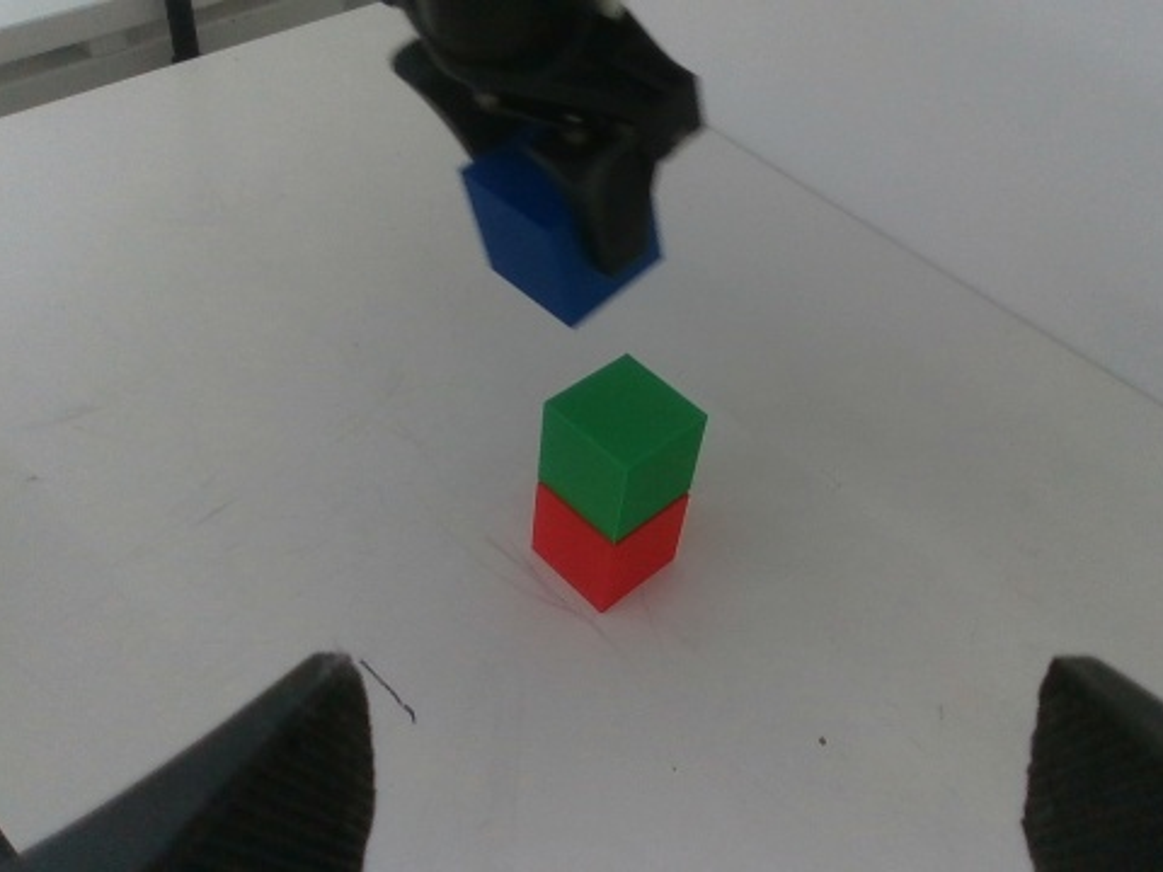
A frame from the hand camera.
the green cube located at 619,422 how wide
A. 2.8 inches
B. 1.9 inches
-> A. 2.8 inches
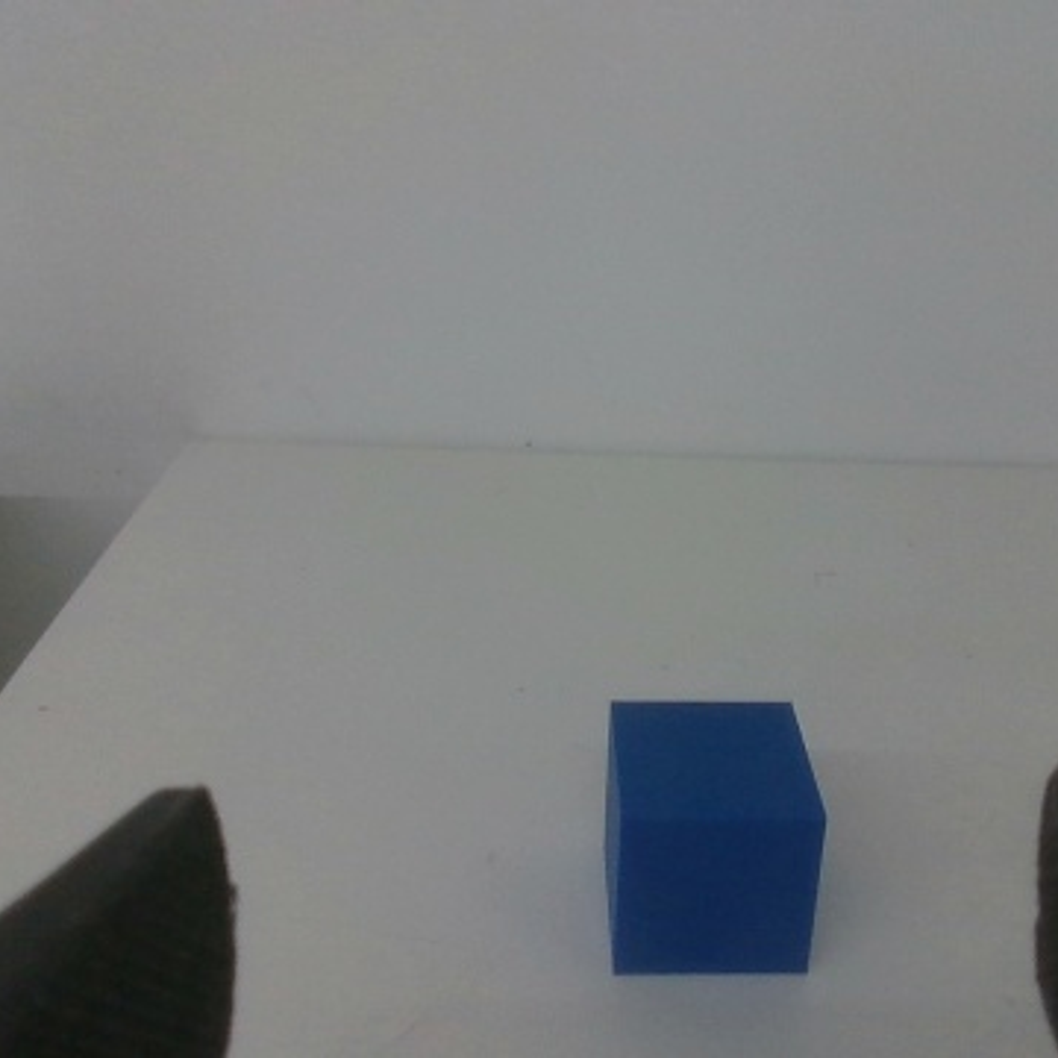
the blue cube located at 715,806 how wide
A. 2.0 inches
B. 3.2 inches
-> A. 2.0 inches
